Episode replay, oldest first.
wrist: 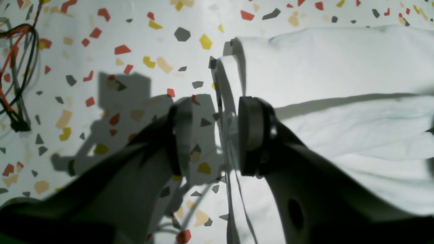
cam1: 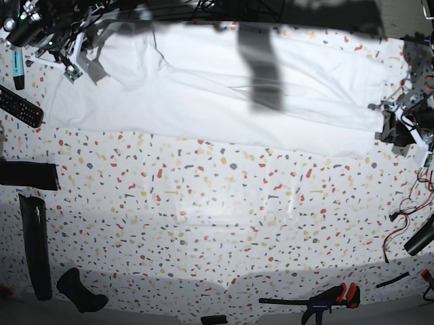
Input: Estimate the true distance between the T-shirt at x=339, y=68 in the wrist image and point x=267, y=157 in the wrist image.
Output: 15.4 cm.
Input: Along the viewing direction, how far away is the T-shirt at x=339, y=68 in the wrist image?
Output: 18.2 cm.
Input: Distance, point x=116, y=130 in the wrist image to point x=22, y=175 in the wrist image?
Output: 9.0 cm.
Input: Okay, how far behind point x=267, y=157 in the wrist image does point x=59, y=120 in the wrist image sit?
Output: 7.9 cm.
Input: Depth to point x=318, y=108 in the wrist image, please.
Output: 17.3 cm.
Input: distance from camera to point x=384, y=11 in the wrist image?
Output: 18.8 cm.
